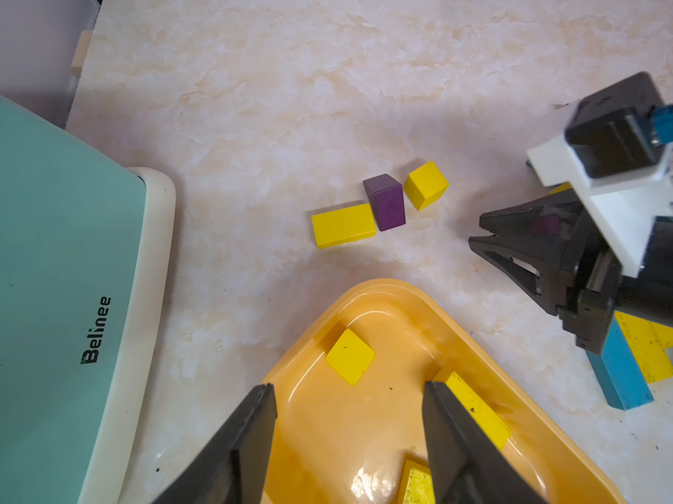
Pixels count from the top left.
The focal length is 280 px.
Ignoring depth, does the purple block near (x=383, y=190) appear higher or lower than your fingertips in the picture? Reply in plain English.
In the picture, the purple block near (x=383, y=190) appears higher than the fingertips.
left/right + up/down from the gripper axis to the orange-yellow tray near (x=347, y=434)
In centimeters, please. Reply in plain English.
In the gripper's frame, pointing the fingers straight at the orange-yellow tray near (x=347, y=434) calls for a shift of 0.1 cm to the right and 15.3 cm down.
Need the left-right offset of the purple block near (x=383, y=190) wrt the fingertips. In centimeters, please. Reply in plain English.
The lateral move that lines the hand up with the purple block near (x=383, y=190) is 3.6 cm to the right.
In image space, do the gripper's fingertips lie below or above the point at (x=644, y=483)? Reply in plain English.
The gripper's fingertips appear above the point at (x=644, y=483) in the photo.
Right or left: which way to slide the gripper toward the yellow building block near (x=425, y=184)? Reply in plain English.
To grasp the yellow building block near (x=425, y=184), the jaws have to slide right.
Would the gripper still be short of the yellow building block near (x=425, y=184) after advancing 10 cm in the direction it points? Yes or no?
Yes
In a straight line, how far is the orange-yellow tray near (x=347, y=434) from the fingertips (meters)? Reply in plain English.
The straight-line distance between the gripper tips and the orange-yellow tray near (x=347, y=434) is 0.172 m.
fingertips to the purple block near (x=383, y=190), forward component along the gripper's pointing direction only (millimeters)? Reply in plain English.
In the pointing direction, the distance still to close between the jaws and the purple block near (x=383, y=190) is 202 mm.
